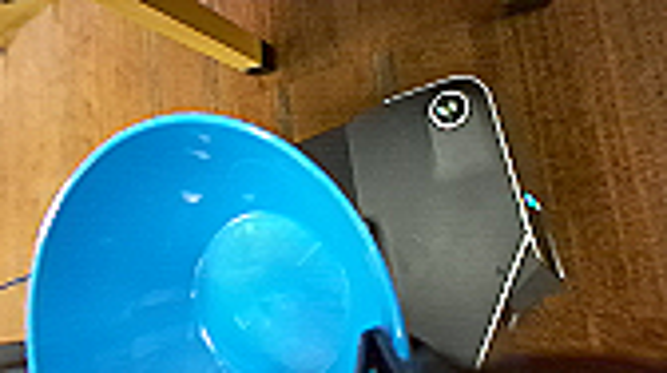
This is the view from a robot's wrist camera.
Comparing the spot at pixel (x=351, y=109) and the spot at pixel (x=29, y=93), the more distant object is the spot at pixel (x=29, y=93).
Seen from the camera, the spot at pixel (x=490, y=188) lies further off than the blue bowl at (x=200, y=259) by about 272 millimeters.
The spot at pixel (x=629, y=140) lies at a distance from the blue bowl at (x=200, y=259) of about 733 millimeters.
By my estimate, the spot at pixel (x=65, y=85) is 1829 millimeters from the camera.
